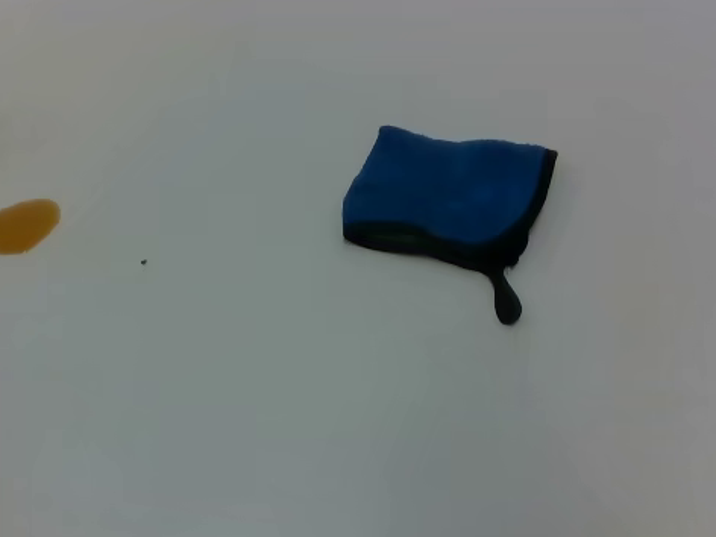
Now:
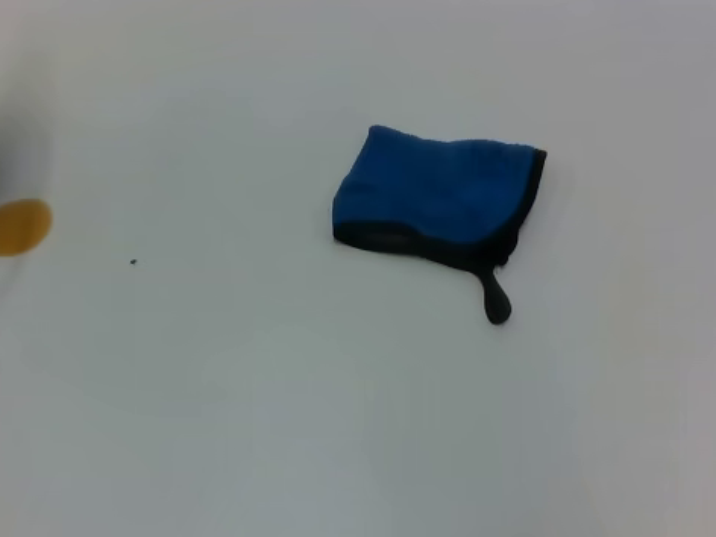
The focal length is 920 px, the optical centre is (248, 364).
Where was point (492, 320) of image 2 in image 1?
[502, 321]
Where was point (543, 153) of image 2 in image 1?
[554, 154]
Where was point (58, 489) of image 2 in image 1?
[68, 488]
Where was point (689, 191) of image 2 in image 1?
[700, 192]
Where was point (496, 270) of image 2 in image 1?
[507, 271]
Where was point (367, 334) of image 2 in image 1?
[377, 334]
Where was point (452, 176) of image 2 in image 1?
[463, 176]
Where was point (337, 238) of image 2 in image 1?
[347, 239]
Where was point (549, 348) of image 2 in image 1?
[560, 348]
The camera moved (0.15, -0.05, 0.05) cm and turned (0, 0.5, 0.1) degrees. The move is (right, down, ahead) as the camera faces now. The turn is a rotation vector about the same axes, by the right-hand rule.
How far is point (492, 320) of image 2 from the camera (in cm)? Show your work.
Match in image 1: (502, 321)
Lens distortion: small
Corrected for the turn = (502, 321) rotated by (0, -0.5, -0.1) degrees = (493, 321)
Shift in x = 493 - 492 = 1 px, too small to triangulate
Depth by eye ≈ 55.8 cm
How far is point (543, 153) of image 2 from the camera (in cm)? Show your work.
Match in image 1: (554, 154)
Lens distortion: small
Corrected for the turn = (554, 154) rotated by (0, -0.5, -0.1) degrees = (545, 154)
Shift in x = 545 - 543 = 2 px, too small to triangulate
Depth by eye ≈ 60.5 cm
